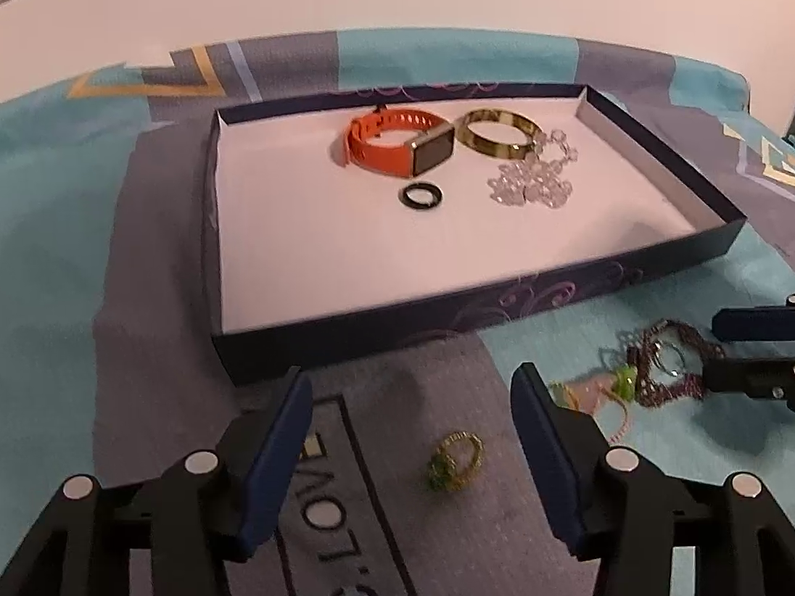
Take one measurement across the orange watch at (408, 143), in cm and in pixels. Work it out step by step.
Real size ≈ 6.7 cm
Edges: (347, 129), (452, 153)
Size in pixels = √((452 − 347)² + (153 − 129)²) = 108 px
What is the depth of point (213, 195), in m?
0.204
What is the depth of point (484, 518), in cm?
13.1
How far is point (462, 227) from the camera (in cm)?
23.5
